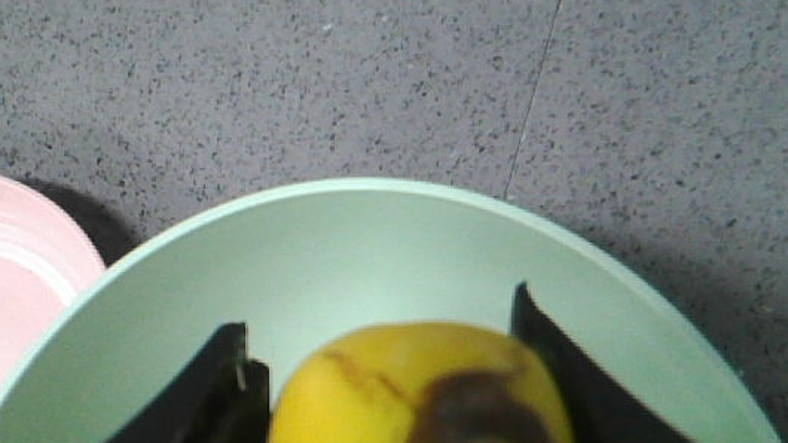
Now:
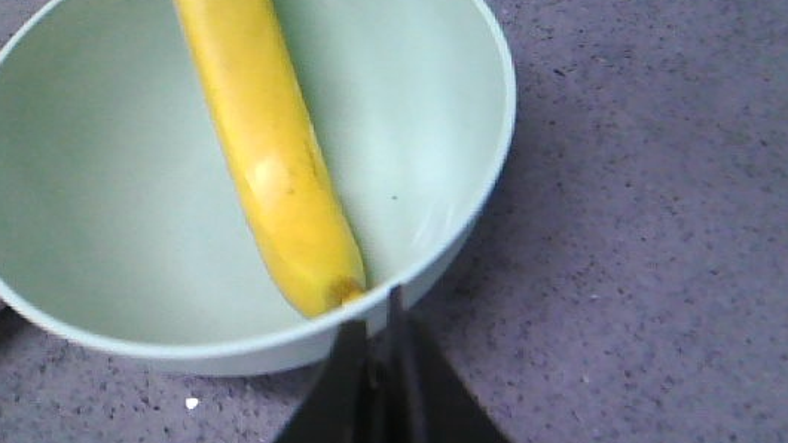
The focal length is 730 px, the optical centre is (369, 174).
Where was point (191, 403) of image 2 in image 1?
out of view
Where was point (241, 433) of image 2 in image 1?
out of view
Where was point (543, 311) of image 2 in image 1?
out of view
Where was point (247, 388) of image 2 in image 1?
out of view
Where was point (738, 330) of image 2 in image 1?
out of view
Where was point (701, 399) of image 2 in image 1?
out of view
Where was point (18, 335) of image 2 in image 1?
out of view
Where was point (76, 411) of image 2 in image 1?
out of view
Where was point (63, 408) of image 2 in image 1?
out of view
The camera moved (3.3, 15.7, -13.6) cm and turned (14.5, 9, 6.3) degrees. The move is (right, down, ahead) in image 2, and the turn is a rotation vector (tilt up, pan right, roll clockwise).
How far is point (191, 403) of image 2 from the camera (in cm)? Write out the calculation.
Same point in image 1: out of view, so can't triangulate
Depth ≈ 29.6 cm
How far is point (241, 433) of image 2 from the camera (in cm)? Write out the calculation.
Same point in image 1: out of view, so can't triangulate
Depth ≈ 28.8 cm
